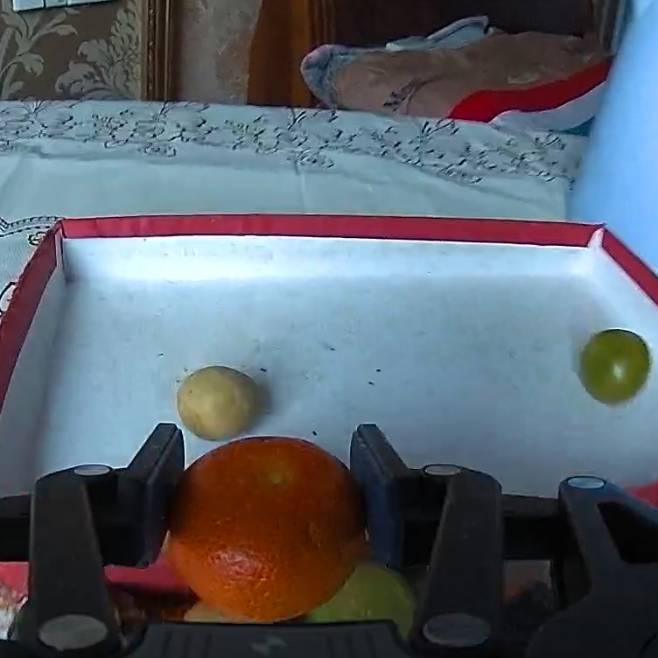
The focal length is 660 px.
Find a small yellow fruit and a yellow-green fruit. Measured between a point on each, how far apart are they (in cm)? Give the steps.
Small yellow fruit: at (217, 401), depth ≈ 23.6 cm
Yellow-green fruit: at (372, 594), depth ≈ 16.3 cm
Offset across the image ≈ 6.3 cm
Depth offset = 23.6 - 16.3 = 7.3 cm
Total distance = √(offset across the image² + depth offset²) = √(6.3² + 7.3²) = 9.6 cm
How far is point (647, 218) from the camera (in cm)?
38.2
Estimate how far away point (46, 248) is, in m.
0.301
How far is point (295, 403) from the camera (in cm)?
27.0
